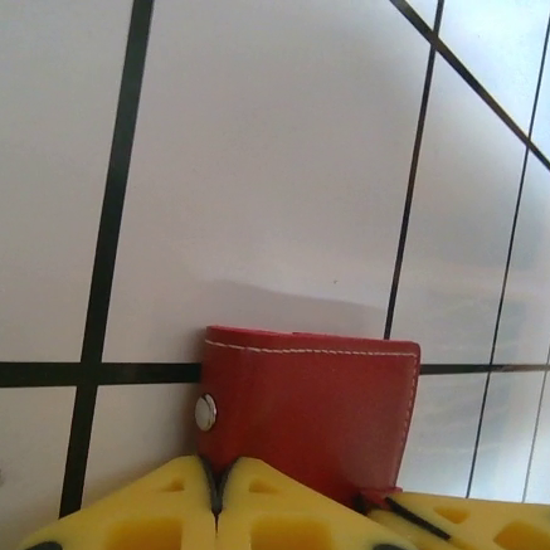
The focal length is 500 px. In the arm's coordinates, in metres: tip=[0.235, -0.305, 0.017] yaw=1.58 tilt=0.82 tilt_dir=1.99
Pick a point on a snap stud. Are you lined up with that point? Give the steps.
Snap stud: pixel (205, 412)
Spot straight below the gripper: (182, 468)
Gap right in the picture: about 0.001 m
Gap up in the picture: about 0.014 m
Picture right, in the arm's axes = (cos(yaw), sin(yaw)) = (cos(1.58), sin(1.58)) = (-0.009, 1.000)
Picture up, in the arm's axes = (-sin(yaw), cos(yaw)) = (-1.000, -0.009)
Move = gap right * picture right + gap up * picture up = 0.001 * (-0.009, 1.000) + 0.014 * (-1.000, -0.009) = (-0.014, 0.001) m
Target = tip + move = (0.235, -0.305) + (-0.014, 0.001) = (0.221, -0.304) m
Length of the move = sqrt((-0.014)^2 + 0.001^2) = 0.014 m
Lined up (within 0.02 m)? 0.014 < 0.02, so yes
